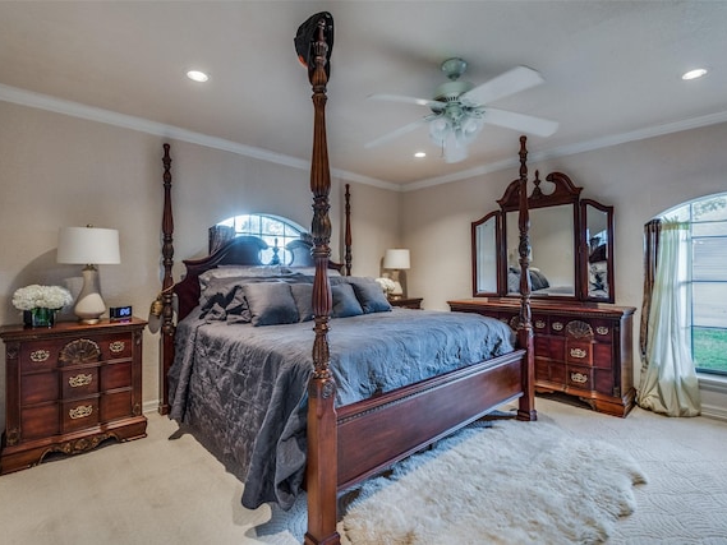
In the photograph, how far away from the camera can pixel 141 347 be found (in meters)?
2.91

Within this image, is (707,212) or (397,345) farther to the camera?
(707,212)

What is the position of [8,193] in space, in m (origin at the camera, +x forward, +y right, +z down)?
(2.80, -2.53, -0.57)

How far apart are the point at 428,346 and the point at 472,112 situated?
1499 millimetres

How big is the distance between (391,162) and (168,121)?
2.37 meters

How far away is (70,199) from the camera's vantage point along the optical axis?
9.97 ft

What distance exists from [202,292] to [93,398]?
112 cm

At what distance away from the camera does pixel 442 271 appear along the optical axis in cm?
524

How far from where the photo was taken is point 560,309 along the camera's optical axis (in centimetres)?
350

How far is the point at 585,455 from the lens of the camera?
248 cm

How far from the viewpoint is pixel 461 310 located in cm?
433

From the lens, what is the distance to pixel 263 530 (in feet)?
6.13

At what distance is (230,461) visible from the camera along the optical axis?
2507mm

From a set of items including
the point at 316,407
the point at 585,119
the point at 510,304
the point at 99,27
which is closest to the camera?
the point at 316,407

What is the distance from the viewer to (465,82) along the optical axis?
2324 mm

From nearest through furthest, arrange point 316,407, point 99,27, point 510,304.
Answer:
point 316,407 < point 99,27 < point 510,304

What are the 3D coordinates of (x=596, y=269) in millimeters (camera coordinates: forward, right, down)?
(3793, 2361, -26)

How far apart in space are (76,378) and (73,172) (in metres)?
1.58

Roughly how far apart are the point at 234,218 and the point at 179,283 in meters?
0.90

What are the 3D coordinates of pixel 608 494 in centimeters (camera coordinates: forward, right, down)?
(204, 134, 121)

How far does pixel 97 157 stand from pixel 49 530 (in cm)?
260

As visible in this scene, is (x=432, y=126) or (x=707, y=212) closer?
(x=432, y=126)

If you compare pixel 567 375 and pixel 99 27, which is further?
pixel 567 375
